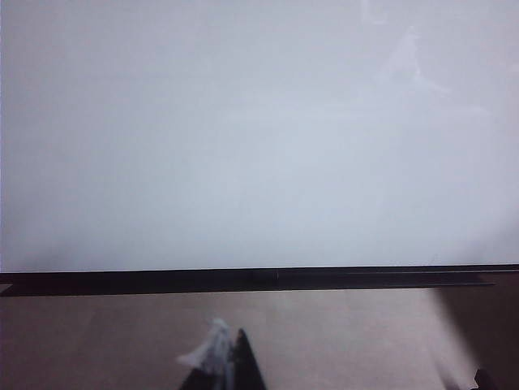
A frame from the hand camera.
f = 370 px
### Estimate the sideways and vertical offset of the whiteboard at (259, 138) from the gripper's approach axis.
left by 0.1 cm, then down by 5.7 cm

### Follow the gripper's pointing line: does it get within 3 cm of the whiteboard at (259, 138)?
nope

